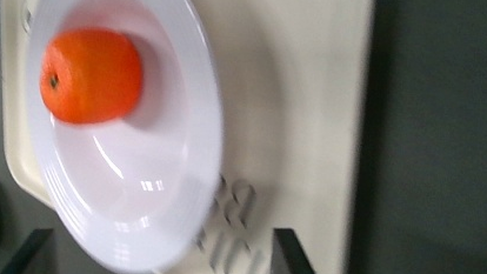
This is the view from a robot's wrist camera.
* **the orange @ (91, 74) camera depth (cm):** 29
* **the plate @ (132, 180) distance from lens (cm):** 35
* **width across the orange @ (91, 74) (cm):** 7
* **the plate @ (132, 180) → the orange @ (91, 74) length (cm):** 10
